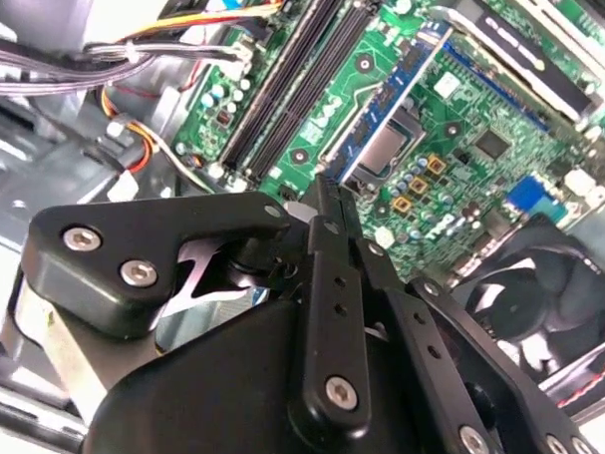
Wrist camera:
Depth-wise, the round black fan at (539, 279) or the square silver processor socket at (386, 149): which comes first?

The round black fan.

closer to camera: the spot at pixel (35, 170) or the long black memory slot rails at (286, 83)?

The spot at pixel (35, 170).

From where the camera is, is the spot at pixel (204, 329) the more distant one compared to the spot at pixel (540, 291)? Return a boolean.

True

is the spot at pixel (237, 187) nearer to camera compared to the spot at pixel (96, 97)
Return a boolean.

False

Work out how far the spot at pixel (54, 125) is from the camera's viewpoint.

21.1 cm.

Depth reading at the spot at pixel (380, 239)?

31.2 cm.

